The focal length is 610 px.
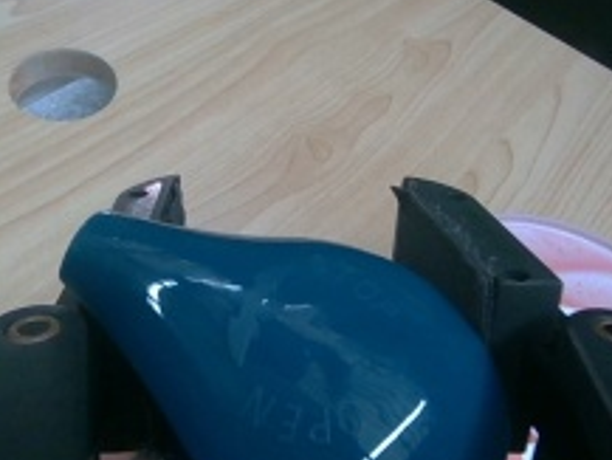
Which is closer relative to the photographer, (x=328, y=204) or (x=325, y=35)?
(x=328, y=204)

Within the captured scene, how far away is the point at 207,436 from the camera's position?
72 millimetres

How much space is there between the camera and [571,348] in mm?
74

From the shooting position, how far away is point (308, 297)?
79 millimetres

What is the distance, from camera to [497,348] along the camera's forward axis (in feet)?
0.275

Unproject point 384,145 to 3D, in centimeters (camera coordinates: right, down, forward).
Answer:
(3.7, -4.1, 29.8)

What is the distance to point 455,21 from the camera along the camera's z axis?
374mm

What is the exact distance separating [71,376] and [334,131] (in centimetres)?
24.4

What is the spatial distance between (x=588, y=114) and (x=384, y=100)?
0.115 metres

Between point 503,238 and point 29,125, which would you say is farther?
point 29,125

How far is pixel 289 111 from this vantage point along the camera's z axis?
297 mm

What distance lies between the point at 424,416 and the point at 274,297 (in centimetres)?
2.2

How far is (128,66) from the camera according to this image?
0.957 ft

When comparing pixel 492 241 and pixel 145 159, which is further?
pixel 145 159

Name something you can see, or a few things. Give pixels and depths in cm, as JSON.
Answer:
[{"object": "blue cap", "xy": [300, 385], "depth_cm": 7.3}]

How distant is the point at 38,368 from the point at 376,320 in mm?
41

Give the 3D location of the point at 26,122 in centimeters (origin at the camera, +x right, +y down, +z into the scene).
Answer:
(-12.4, -4.8, 25.8)

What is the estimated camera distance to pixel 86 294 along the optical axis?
0.266ft
